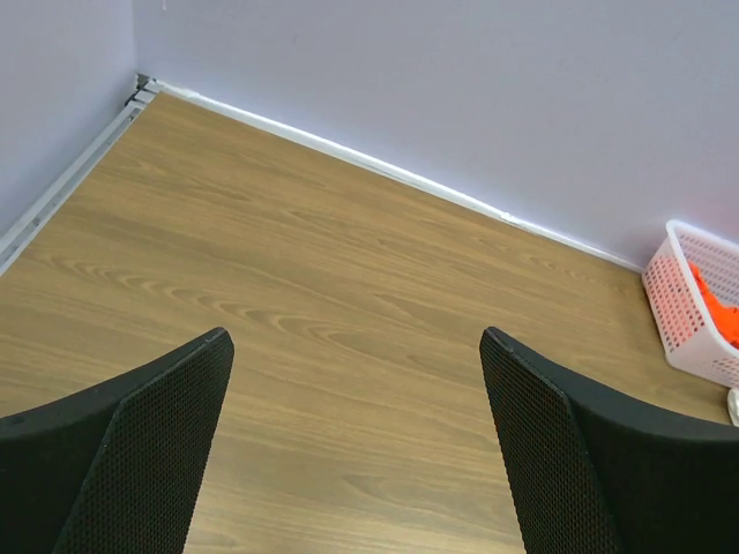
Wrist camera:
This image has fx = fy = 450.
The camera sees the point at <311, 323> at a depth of 50.2 cm.
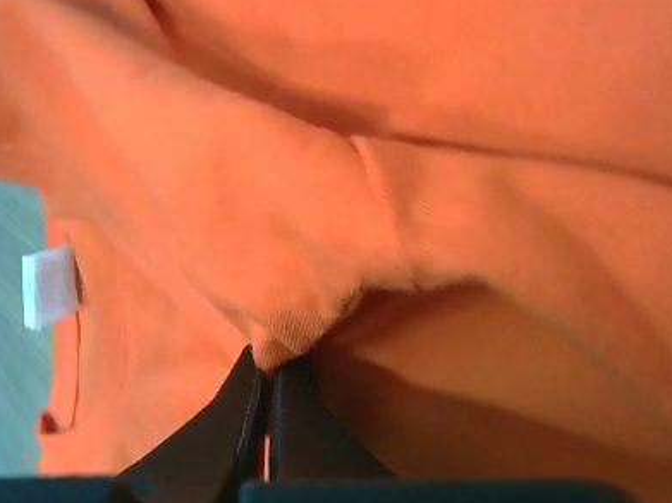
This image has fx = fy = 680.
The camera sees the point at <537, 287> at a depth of 8.9 cm.
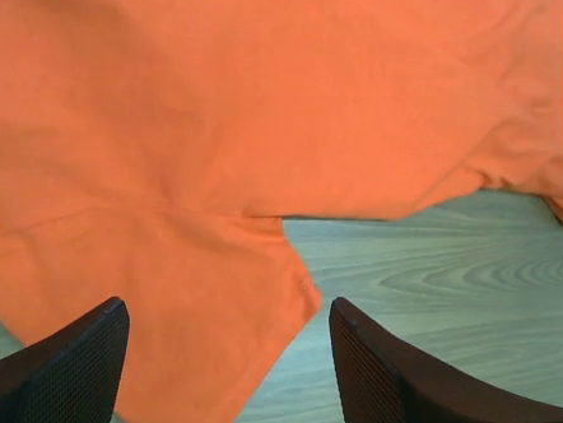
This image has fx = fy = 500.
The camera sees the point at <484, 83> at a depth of 46.0 cm.
